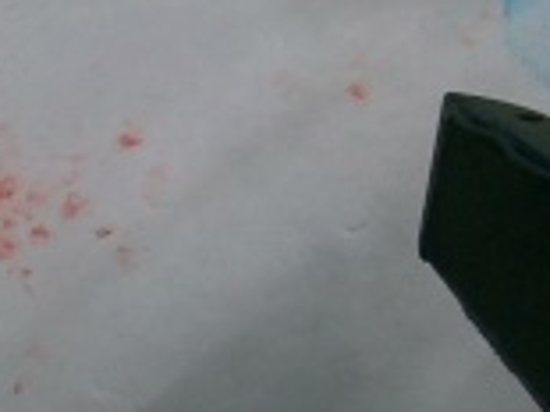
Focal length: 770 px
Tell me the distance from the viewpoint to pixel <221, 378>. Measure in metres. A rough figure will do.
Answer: 0.13 metres
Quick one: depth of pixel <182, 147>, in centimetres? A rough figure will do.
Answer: 15 centimetres
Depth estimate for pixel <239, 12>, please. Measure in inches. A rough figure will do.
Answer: 7 inches
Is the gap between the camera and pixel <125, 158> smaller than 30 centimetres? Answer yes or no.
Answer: Yes
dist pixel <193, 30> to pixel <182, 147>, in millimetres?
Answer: 31 millimetres
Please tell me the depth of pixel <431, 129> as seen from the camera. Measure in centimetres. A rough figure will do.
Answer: 15 centimetres
